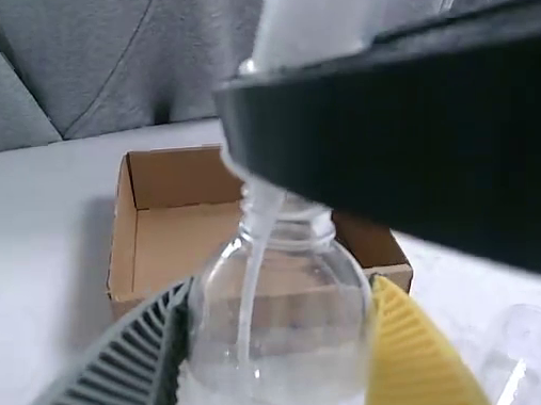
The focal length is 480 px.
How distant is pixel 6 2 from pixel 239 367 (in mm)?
394

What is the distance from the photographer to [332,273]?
101mm

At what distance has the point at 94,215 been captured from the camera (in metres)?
0.369

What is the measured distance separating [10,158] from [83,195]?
0.112m

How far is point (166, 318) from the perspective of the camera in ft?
0.338

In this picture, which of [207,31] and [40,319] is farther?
[207,31]

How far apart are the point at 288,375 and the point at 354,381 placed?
1.4 centimetres

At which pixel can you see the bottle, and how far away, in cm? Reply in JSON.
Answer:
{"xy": [280, 338], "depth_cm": 10.0}

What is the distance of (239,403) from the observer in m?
0.104

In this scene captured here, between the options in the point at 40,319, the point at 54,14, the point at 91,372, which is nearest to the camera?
the point at 91,372

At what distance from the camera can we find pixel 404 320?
10.4 centimetres

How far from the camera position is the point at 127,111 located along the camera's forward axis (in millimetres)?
473

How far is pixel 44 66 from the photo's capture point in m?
0.418

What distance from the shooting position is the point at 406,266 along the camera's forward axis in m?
0.302

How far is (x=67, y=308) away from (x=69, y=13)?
0.831 ft

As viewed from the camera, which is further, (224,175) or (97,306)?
(224,175)

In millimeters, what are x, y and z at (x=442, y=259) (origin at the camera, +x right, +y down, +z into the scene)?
(125, 42, 358)

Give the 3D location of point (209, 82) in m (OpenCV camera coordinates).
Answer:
(-0.062, -0.122, 0.488)
